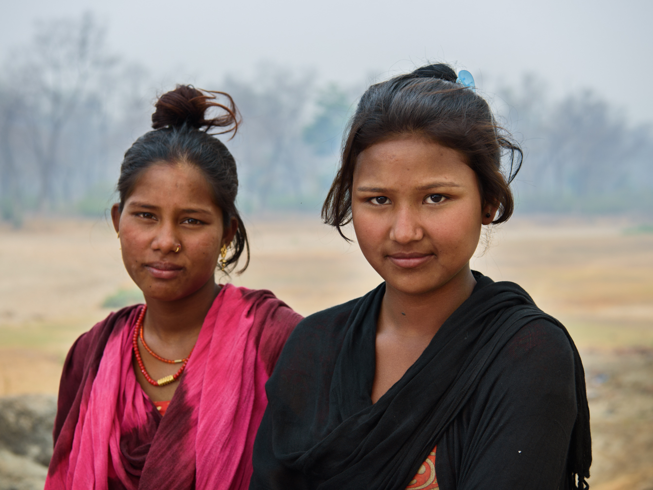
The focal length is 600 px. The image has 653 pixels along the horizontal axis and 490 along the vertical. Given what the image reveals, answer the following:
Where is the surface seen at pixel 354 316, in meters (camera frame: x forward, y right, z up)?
(1.87, 0.09, -0.22)

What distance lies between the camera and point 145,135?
7.90 feet

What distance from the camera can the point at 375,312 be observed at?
1.85 metres

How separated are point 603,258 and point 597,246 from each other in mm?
1869

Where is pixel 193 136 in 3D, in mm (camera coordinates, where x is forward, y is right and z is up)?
(2345, -526, 427)

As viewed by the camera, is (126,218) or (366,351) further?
(126,218)

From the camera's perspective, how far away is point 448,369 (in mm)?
1526

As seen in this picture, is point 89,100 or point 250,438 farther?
point 89,100

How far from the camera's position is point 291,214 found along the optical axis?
2549 cm

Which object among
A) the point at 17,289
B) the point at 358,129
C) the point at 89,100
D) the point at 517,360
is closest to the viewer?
the point at 517,360

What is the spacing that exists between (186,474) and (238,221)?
0.98m

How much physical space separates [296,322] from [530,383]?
3.50ft

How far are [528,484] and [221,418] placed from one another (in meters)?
1.11

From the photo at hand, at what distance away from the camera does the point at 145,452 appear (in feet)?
6.85

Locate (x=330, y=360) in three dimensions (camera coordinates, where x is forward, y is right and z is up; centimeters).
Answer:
(179, 1, -35)

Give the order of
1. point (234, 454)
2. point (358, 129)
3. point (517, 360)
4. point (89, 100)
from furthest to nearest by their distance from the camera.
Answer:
point (89, 100), point (234, 454), point (358, 129), point (517, 360)

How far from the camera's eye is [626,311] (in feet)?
40.8

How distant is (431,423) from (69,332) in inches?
412

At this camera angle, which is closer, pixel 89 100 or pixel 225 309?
pixel 225 309

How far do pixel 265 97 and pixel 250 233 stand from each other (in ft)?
28.5

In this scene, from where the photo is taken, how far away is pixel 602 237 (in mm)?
21722

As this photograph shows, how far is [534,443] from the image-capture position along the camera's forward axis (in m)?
1.34

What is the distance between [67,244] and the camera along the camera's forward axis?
17.9 meters
